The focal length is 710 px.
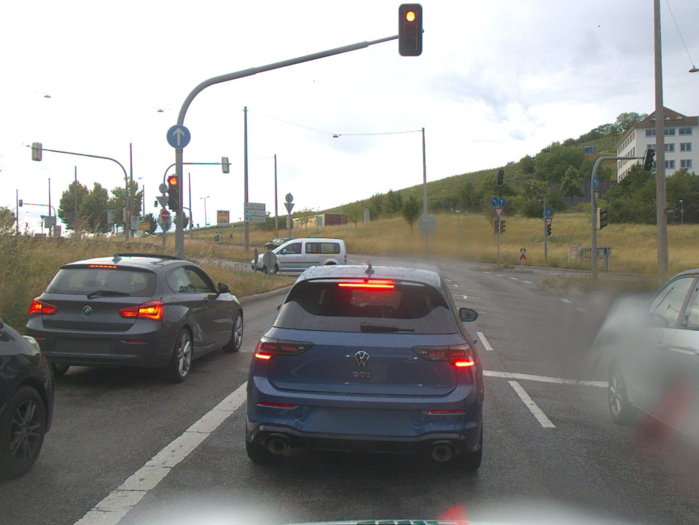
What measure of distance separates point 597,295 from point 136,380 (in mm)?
19715

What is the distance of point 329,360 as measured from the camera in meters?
4.71

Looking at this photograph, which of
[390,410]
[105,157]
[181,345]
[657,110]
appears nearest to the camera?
[390,410]

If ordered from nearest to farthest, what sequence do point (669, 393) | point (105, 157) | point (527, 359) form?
point (669, 393) → point (527, 359) → point (105, 157)

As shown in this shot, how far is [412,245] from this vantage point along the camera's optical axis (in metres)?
74.1

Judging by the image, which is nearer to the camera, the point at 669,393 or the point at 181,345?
the point at 669,393

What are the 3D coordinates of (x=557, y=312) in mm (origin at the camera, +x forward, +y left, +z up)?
(20021, -5967, -1351)

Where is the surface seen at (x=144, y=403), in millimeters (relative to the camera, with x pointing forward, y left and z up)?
(7687, 2201, -1445)

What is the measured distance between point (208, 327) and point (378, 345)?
542cm

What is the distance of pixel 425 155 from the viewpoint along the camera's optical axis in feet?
222

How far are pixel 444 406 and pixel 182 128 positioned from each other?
14.9 meters

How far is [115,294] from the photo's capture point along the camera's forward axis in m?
7.98

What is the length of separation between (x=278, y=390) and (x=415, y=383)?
90 cm

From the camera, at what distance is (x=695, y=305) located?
5.55 meters

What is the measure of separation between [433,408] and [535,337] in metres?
10.5

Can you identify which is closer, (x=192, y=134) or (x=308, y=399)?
(x=308, y=399)

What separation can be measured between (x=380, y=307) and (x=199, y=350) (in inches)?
193

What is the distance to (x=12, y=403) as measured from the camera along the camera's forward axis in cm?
483

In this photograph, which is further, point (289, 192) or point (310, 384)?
point (289, 192)

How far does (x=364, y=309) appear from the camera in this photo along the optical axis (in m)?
4.92

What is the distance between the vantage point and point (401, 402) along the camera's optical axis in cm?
465

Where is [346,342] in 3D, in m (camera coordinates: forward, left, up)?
(4.68, 0.02, -0.51)

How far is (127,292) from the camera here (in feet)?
26.2
